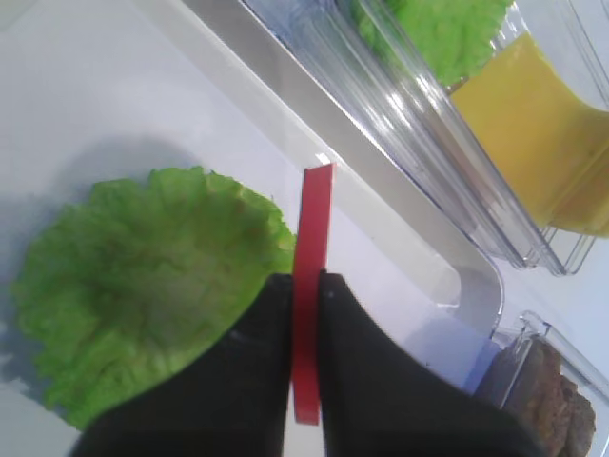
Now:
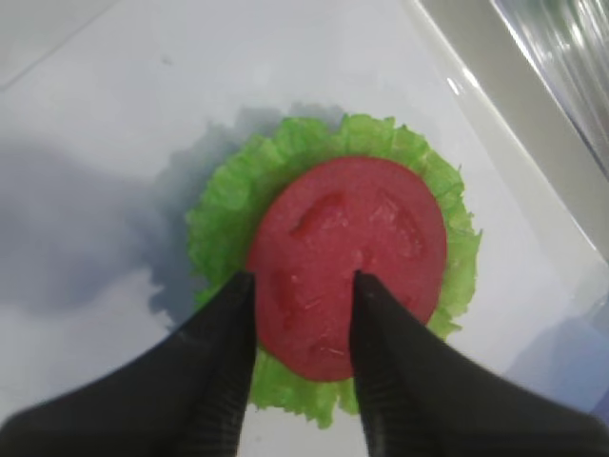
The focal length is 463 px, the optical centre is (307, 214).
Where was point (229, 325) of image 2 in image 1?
on the gripper
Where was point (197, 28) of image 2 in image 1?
[47, 104]
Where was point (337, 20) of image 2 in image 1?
[178, 88]
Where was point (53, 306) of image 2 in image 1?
out of view
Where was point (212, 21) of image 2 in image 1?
[61, 97]
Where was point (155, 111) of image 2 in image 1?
[12, 179]
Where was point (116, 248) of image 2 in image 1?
out of view
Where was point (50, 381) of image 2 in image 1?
out of view
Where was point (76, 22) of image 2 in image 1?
out of view
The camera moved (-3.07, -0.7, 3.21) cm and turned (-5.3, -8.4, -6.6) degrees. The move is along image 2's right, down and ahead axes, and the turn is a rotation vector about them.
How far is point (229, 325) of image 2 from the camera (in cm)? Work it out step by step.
Same point in image 1: it moves with the camera, so can't triangulate
Depth ≈ 8.9 cm
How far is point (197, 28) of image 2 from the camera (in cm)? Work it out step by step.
Same point in image 1: (47, 104)
Lens distortion: small
With the camera's turn undone = (47, 104) rotated by (5.3, 8.4, 6.6) degrees = (140, 42)
Disparity in x = 140 − 197 = -57 px
Pixels from centre = 140 − 307 = -167 px
Depth = (focal length × move right − pixels from centre × move ahead) / disparity = (463 × (-3.07) − (-167) × 3.21) / (-57) = (-1421.41 − (-536.07)) / (-57) = -885.34 / (-57) = 15.5 cm
